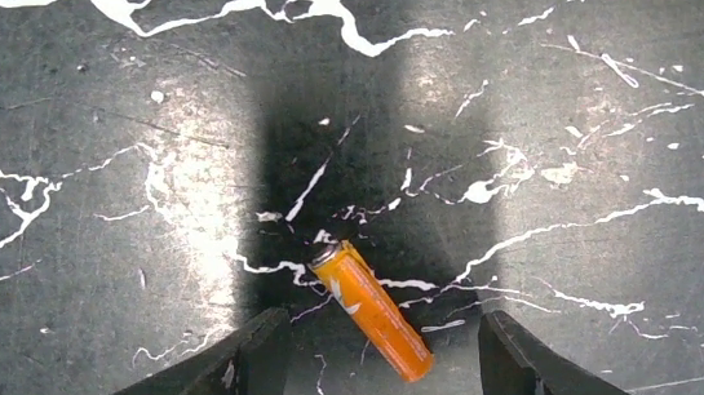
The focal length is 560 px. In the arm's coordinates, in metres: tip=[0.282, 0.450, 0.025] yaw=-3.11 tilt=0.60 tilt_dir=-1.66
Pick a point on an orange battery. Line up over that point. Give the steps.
Orange battery: at (339, 267)
Where the gripper would land: (380, 321)
Offset right in the image: about -0.010 m
Offset up in the image: about 0.016 m
Image right, in the arm's axes = (cos(yaw), sin(yaw)) = (cos(-3.11), sin(-3.11)) = (-1.000, -0.032)
Image up, in the arm's axes = (-sin(yaw), cos(yaw)) = (0.032, -1.000)
Move = offset right * image right + offset up * image up = -0.010 * (-1.000, -0.032) + 0.016 * (0.032, -1.000) = (0.011, -0.016) m
Goal = tip + move = (0.282, 0.450) + (0.011, -0.016) = (0.293, 0.434) m
Length of the move = sqrt(0.011^2 + (-0.016)^2) = 0.019 m
Lined up already (within 0.02 m)? 0.019 < 0.02, so yes
